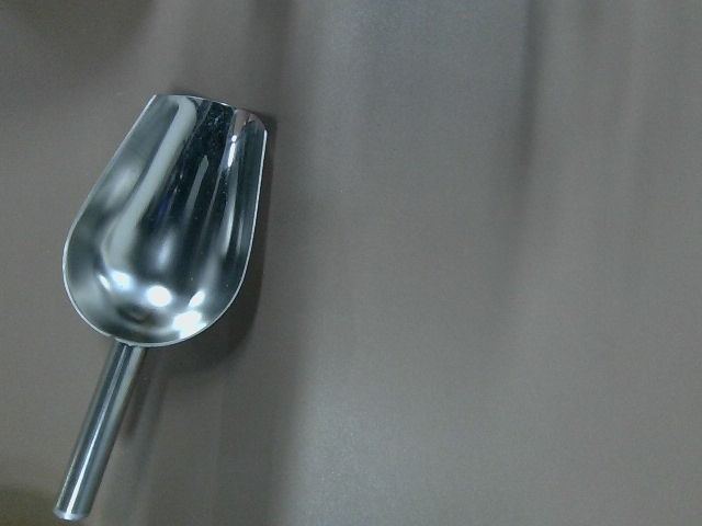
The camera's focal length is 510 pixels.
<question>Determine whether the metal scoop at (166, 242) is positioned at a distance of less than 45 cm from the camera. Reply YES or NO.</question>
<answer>YES</answer>
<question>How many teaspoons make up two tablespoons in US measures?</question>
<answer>Two US tablespoons equal six teaspoons.</answer>
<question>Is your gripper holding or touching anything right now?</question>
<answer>No gripper is visible in the picture, and nothing is seen being held or touched.</answer>
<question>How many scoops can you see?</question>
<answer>There is one scoop.</answer>
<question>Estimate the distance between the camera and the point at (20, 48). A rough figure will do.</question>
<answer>around 29 cm</answer>
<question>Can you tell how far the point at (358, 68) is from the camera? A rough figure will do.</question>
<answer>around 29 cm</answer>
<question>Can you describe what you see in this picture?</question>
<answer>A shiny metal scoop with a straight handle lies on the left side of a plain grey surface, with soft reflections and shadows around it.</answer>
